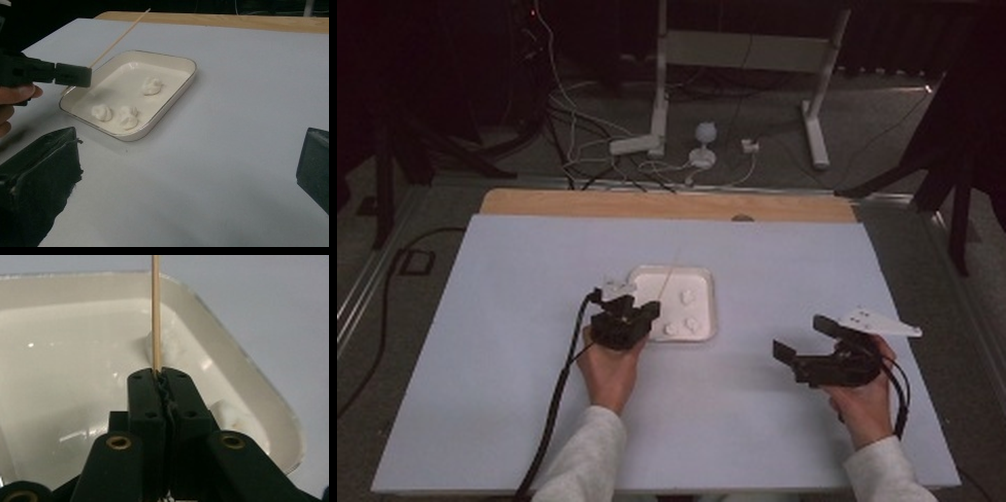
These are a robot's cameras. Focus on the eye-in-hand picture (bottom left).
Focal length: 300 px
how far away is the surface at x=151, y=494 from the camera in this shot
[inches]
3.3 in
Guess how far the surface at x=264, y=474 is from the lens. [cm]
6.7 cm
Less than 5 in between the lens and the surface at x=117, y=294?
no
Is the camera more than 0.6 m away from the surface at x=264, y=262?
no
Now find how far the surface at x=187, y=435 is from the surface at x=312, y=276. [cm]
36.3 cm
